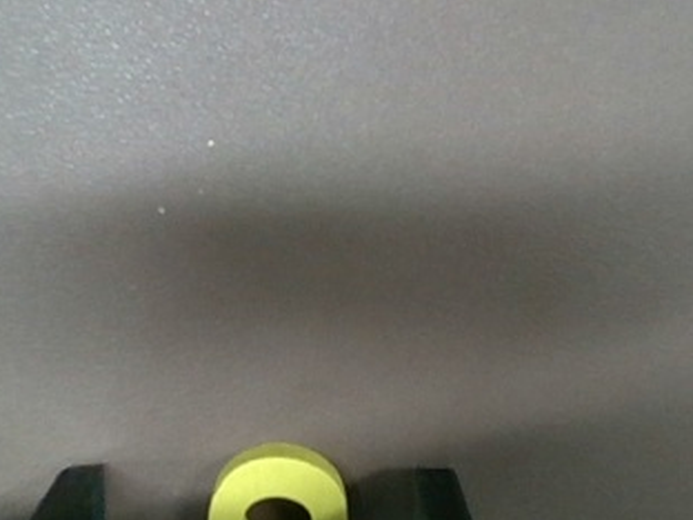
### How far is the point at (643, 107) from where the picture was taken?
155 mm

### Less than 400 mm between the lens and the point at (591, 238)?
yep

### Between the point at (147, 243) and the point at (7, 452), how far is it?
45 mm

